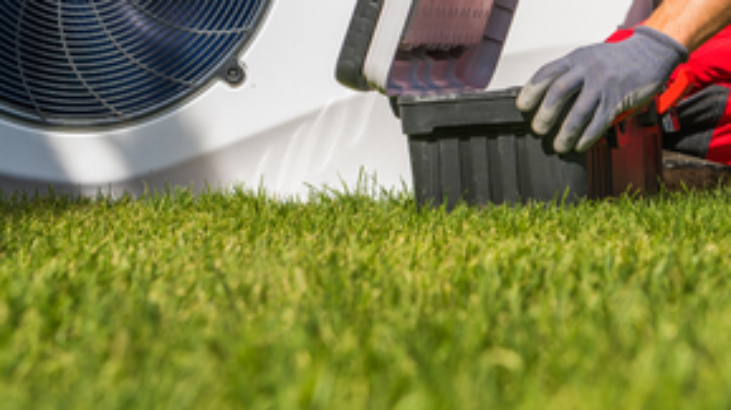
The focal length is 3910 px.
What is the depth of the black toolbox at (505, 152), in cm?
473.6
